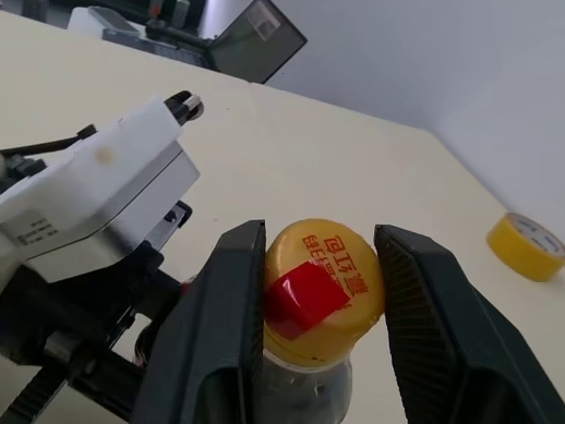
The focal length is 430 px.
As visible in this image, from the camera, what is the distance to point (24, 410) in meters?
0.13

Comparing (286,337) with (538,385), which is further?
(286,337)

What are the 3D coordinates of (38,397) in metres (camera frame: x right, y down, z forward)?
(-0.078, 0.059, 0.137)

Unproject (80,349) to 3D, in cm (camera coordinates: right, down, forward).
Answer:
(-6.3, 4.2, 13.3)

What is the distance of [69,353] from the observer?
0.13m

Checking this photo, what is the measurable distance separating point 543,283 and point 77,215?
1.774 feet

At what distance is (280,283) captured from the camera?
0.276 feet

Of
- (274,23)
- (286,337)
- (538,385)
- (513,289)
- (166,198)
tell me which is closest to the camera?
(538,385)

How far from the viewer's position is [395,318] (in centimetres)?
8.6

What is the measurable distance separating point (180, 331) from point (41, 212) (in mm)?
58

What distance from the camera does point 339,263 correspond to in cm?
8.9

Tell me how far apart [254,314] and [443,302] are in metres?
0.03

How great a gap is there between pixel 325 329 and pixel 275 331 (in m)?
0.01

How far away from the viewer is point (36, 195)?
3.86 inches

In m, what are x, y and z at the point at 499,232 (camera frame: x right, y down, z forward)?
(0.253, 0.024, 0.505)

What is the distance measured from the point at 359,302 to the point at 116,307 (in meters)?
0.09

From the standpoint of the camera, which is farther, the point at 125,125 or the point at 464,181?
the point at 464,181

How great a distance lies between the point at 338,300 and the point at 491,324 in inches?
1.06

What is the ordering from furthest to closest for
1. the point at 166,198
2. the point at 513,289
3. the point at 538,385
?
the point at 513,289, the point at 166,198, the point at 538,385

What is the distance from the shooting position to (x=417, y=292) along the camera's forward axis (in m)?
0.07

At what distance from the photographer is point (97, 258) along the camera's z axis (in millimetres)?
109

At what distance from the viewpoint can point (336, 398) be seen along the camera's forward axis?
0.354 ft

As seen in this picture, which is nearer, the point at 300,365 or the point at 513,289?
the point at 300,365
